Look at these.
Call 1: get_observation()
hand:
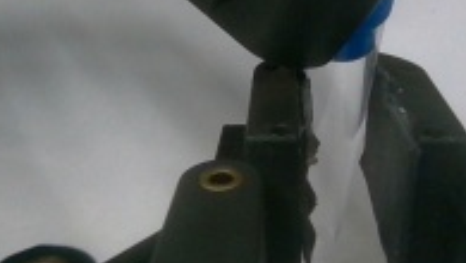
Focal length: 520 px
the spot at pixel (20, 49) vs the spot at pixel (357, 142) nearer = spot at pixel (357, 142)
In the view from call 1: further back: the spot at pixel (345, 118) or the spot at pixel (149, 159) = spot at pixel (149, 159)
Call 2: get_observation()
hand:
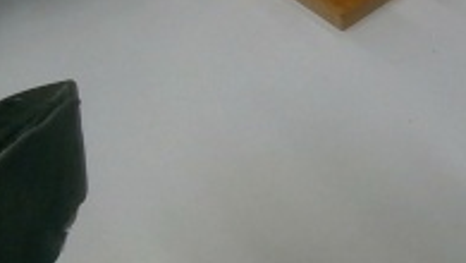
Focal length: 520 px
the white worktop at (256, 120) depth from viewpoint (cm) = 29.0
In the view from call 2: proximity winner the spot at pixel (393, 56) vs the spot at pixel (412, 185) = spot at pixel (412, 185)
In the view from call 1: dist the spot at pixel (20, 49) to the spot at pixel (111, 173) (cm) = 9.9
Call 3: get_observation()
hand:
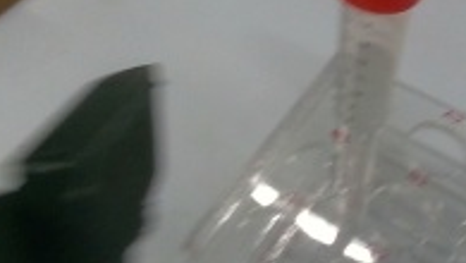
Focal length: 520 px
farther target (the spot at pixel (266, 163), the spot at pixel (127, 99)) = spot at pixel (266, 163)
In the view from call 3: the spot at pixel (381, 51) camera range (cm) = 12.3
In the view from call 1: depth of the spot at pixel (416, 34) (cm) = 27.5
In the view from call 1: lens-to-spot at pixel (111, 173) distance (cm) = 24.2
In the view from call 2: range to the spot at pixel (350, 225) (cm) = 24.2
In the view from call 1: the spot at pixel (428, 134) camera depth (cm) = 7.7
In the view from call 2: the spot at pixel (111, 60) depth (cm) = 34.3
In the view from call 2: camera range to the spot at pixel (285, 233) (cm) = 24.6
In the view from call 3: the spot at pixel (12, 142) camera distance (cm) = 24.6
